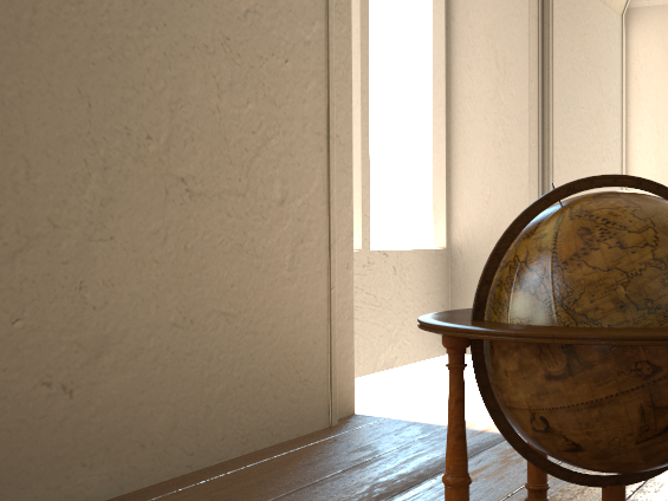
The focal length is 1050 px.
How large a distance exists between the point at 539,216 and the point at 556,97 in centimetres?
830

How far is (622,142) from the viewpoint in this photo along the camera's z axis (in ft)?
45.2

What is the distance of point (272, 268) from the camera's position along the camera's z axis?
634 cm

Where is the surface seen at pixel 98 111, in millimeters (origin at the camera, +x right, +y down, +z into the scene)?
(-1104, -653, 5038)

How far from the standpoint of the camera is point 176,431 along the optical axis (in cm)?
553

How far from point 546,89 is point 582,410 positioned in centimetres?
852

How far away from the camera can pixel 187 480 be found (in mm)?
5446

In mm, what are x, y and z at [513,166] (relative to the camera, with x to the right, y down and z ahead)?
(1872, -880, 10843)

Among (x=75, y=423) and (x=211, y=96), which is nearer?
(x=75, y=423)

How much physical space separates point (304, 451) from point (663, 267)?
354cm

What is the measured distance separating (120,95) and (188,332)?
1.30 metres

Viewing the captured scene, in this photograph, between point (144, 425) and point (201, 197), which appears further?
point (201, 197)

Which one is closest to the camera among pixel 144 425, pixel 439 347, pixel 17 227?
pixel 17 227

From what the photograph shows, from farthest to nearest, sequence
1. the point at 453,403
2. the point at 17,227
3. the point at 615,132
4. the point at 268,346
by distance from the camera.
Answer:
the point at 615,132 > the point at 268,346 > the point at 17,227 > the point at 453,403

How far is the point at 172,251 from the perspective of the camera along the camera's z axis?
18.1ft

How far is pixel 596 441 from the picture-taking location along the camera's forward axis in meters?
3.04

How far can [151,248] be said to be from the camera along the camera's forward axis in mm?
5367

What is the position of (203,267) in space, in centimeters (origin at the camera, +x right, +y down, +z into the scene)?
(-70, 9, 575)

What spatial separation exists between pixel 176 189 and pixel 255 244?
79 cm

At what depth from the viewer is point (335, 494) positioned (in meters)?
5.07

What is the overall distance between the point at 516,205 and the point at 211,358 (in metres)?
5.75

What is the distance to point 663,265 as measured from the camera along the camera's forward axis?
2.96 metres

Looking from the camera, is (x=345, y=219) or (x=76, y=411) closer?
(x=76, y=411)
